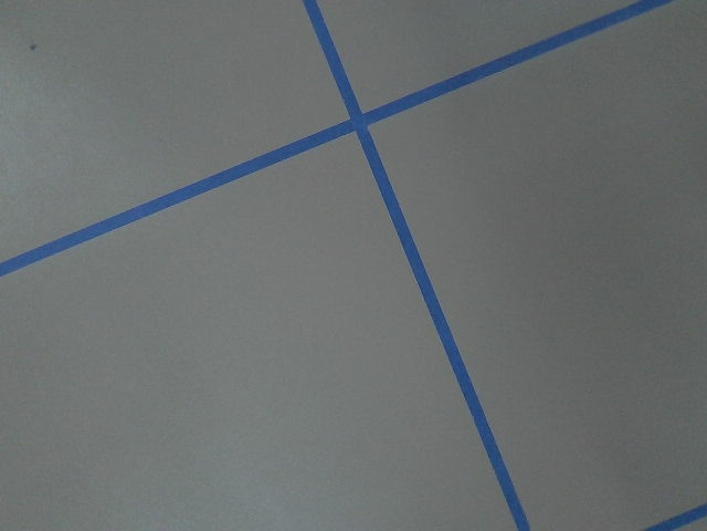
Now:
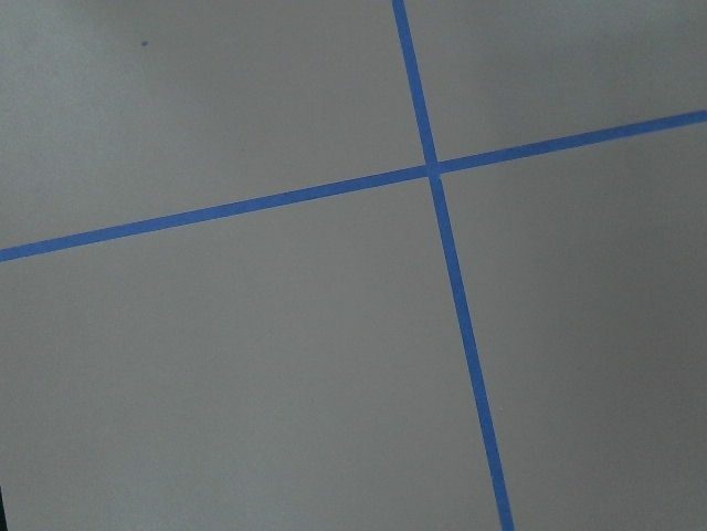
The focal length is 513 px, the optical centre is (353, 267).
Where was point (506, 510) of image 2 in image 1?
[493, 446]
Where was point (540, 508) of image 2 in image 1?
[526, 438]
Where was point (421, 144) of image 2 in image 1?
[342, 98]
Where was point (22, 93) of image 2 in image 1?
out of view
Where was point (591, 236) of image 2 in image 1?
[531, 160]
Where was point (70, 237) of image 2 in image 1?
[2, 264]
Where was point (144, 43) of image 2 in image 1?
[32, 47]
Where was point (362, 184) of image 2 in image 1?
[290, 151]
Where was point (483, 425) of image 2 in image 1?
[455, 369]
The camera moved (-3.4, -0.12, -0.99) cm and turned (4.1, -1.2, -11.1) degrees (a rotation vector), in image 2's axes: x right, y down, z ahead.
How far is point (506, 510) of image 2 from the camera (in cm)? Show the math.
Match in image 1: (493, 446)
Lens distortion: small
Corrected for the turn = (493, 446) rotated by (-4.1, 1.2, 11.1) degrees = (467, 515)
Disparity in x = 467 - 506 = -39 px
Pixels from centre = 467 - 353 = 114 px
Depth = (focal length * move right - pixels from centre * move ahead) / disparity = (513 * (-3.4) - 114 * (-0.99)) / (-39) = (-1744.2 - (-112.86)) / (-39) = -1631.34 / (-39) = 41.8 cm
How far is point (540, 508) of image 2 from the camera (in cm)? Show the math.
Match in image 1: (526, 438)
Lens distortion: small
Corrected for the turn = (526, 438) rotated by (-4.1, 1.2, 11.1) degrees = (502, 514)
Disparity in x = 502 - 540 = -38 px
Pixels from centre = 502 - 353 = 149 px
Depth = (focal length * move right - pixels from centre * move ahead) / disparity = (513 * (-3.4) - 149 * (-0.99)) / (-38) = (-1744.2 - (-147.51)) / (-38) = -1596.69 / (-38) = 42.0 cm
